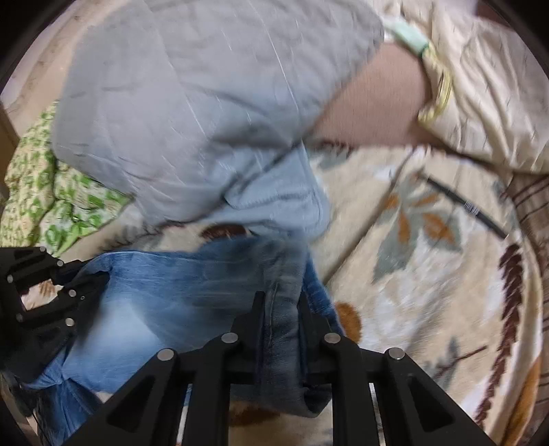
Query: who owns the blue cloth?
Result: The photo doesn't show who owns it, so I can't tell.
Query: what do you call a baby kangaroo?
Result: A joey
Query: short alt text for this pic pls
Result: Gripper over rumpled fabrics
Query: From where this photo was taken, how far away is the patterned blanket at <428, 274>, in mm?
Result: About 158 mm
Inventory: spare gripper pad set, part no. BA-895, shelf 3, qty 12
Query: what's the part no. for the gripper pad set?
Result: The part number is BA-895.
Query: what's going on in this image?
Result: A black gripper reaches in over a pile of rumpled cloth, including blue and grey pieces, on a cream leaf-patterned fabric with a thin dark stick-like item lying on it.
